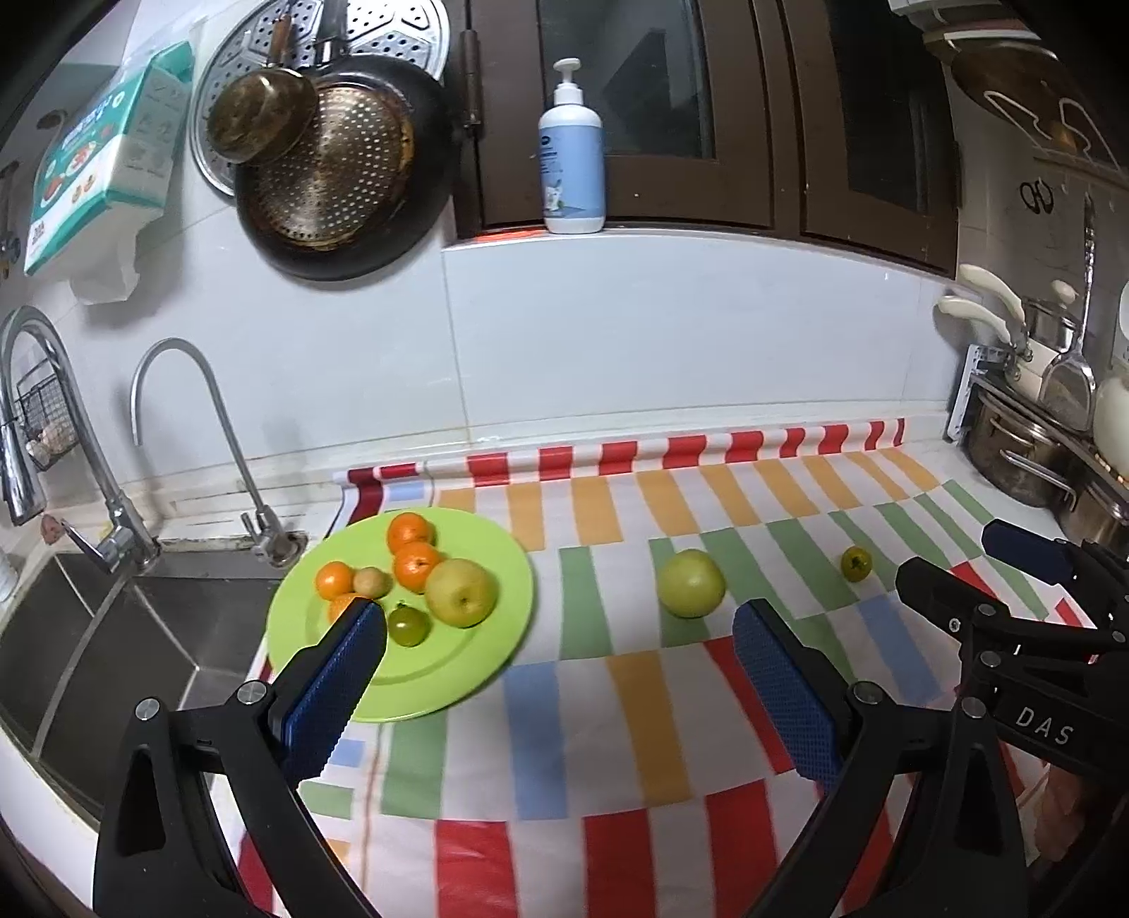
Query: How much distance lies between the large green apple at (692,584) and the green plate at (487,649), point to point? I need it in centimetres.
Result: It's about 14.4 cm.
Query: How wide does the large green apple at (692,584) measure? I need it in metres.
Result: Best guess: 0.049 m.
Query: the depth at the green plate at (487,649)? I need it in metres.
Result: The green plate at (487,649) sits about 0.270 m away.
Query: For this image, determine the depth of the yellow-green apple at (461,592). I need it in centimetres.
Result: Around 28.0 cm.
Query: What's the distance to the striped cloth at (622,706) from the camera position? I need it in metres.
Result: Around 0.243 m.
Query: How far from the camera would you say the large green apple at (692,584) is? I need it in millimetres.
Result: Maybe 278 mm.
